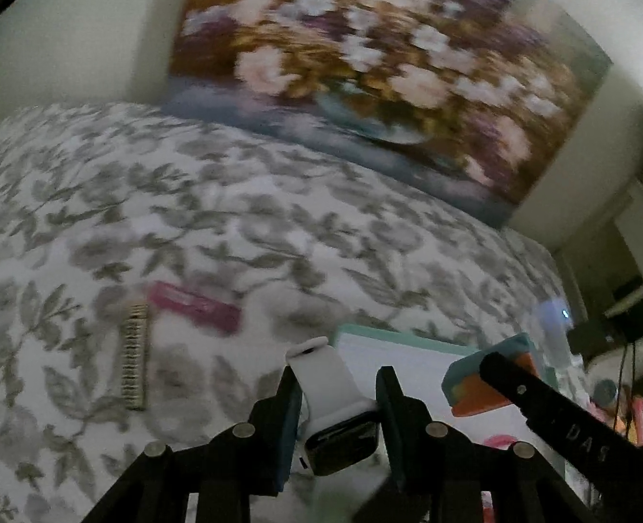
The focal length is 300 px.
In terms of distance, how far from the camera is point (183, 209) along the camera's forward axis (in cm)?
27.9

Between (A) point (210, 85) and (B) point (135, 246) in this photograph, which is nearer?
(B) point (135, 246)

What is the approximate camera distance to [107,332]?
0.188 meters

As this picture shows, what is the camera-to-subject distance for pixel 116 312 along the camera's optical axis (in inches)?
7.87

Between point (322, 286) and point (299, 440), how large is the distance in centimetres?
18.8

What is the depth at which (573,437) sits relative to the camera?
61mm

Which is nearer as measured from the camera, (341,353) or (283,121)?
(341,353)

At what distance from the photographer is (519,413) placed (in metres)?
0.247

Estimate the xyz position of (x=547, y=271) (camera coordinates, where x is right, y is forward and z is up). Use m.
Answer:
(0.430, 0.449, -0.004)

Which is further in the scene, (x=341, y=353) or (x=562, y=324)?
(x=562, y=324)

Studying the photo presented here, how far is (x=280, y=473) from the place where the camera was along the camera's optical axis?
63mm

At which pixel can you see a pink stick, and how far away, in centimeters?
(195, 306), 21.6 centimeters

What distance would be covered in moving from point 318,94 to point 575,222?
584mm

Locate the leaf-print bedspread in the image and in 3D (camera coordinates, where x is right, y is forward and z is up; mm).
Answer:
(97, 210), at (-239, 248, 64)

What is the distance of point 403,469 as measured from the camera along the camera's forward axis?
60 millimetres

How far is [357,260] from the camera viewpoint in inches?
11.96

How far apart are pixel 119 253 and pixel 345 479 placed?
27.2 centimetres

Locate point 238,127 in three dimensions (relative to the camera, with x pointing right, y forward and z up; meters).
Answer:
(-0.121, 0.392, 0.199)

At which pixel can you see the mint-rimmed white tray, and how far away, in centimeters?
[361,337], 23.3 centimeters

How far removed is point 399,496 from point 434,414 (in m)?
0.100

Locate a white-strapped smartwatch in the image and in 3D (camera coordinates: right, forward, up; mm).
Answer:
[337,416], at (5, 89, -52)

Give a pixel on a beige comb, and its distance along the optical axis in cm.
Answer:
(134, 359), 16.8 cm
